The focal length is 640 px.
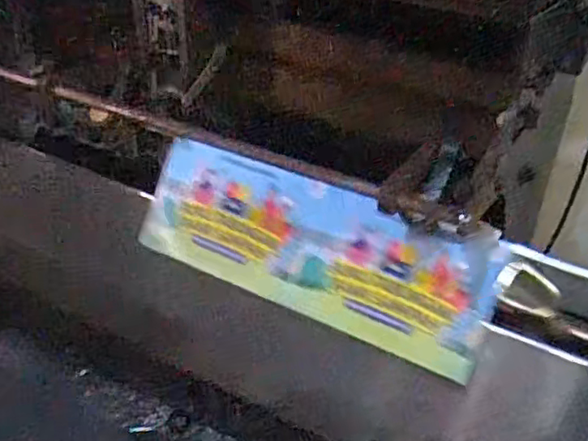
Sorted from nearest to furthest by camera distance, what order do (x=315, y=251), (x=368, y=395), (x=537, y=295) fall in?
1. (x=537, y=295)
2. (x=315, y=251)
3. (x=368, y=395)

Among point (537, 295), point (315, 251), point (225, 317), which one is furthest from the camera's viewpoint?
point (225, 317)

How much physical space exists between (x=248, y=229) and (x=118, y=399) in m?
0.31

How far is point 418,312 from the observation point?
48.1 centimetres

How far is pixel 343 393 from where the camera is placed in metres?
0.67

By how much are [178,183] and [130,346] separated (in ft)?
0.84

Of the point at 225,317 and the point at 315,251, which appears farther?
the point at 225,317

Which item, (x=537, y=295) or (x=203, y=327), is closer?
(x=537, y=295)

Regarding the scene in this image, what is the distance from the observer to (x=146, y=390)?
2.385ft

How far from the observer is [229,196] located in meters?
0.56

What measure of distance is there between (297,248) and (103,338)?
332mm

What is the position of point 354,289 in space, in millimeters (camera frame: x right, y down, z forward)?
(49, 56, 508)

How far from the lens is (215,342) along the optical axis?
2.392 ft

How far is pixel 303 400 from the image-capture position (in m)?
0.69

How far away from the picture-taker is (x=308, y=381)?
2.265ft

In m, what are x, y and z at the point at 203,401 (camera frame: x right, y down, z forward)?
(-0.100, 0.201, 0.711)

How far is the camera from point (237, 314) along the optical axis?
728 mm

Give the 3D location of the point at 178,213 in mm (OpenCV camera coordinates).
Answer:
(-104, -6, 576)

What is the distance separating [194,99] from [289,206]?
4.88 inches

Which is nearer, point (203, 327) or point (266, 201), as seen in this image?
point (266, 201)

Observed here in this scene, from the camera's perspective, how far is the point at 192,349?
733mm

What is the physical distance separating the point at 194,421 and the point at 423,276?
35.2cm

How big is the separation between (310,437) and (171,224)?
27.4cm
